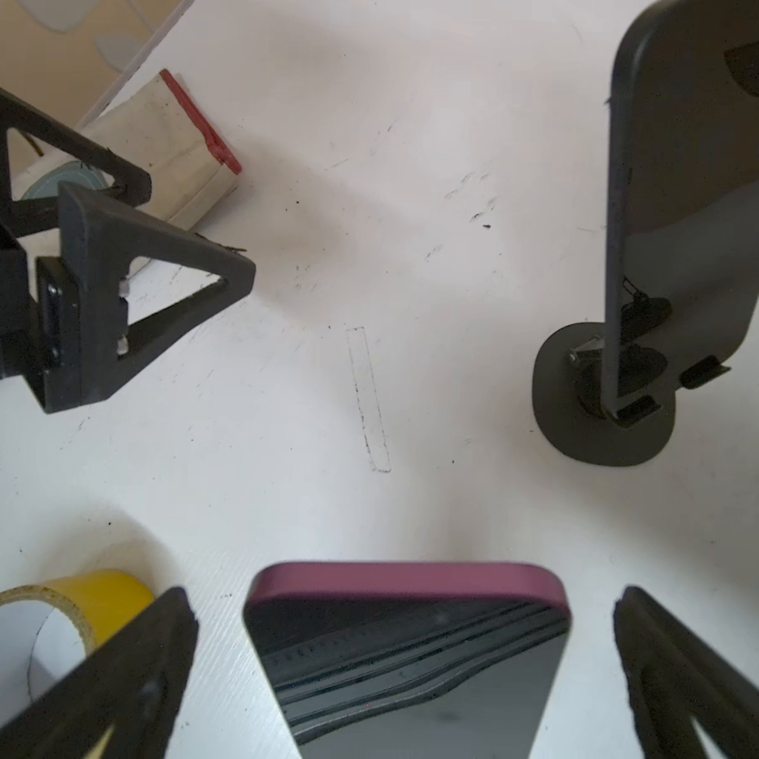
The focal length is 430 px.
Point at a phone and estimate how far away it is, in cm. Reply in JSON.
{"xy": [409, 657], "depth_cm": 9.1}
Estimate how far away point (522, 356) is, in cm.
26.3
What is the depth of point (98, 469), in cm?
26.8
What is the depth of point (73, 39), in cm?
36.5
